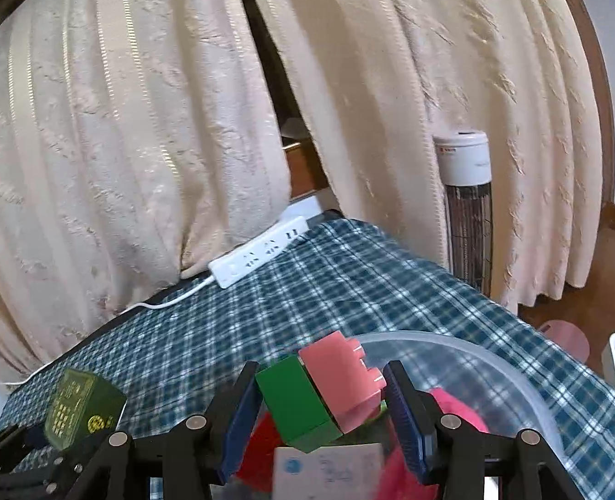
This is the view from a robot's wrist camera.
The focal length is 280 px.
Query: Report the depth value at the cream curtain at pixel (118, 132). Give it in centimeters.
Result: Measured from the camera, the cream curtain at pixel (118, 132) is 36.6 centimeters away.
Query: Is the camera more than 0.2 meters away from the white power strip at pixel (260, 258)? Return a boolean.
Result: true
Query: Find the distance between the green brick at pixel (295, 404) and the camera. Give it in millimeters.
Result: From where the picture was taken, the green brick at pixel (295, 404) is about 90 millimeters away.
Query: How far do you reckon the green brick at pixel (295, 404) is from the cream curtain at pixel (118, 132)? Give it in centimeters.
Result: The green brick at pixel (295, 404) and the cream curtain at pixel (118, 132) sit about 49.2 centimeters from each other.
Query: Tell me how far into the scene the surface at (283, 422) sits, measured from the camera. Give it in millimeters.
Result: The camera sees the surface at (283, 422) at a depth of 85 millimeters.
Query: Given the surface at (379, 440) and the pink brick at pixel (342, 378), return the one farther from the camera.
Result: Between the pink brick at pixel (342, 378) and the surface at (379, 440), the one that lies farther from the camera is the surface at (379, 440).
